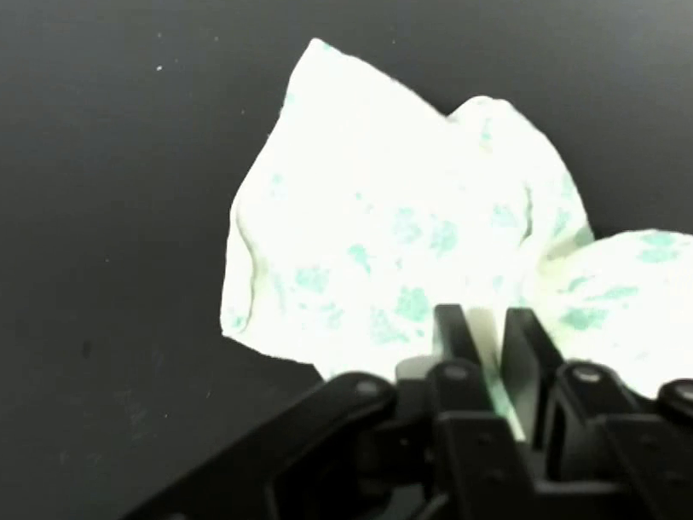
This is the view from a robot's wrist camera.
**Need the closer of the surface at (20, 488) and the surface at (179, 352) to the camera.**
surface at (179, 352)

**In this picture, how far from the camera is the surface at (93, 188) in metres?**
0.293

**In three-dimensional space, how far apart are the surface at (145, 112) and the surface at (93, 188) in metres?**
0.046

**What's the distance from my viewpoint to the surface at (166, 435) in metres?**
0.335

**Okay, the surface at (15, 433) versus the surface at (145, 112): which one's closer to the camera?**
surface at (145, 112)

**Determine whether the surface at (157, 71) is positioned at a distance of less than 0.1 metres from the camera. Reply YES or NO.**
NO

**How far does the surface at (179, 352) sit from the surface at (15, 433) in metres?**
0.118

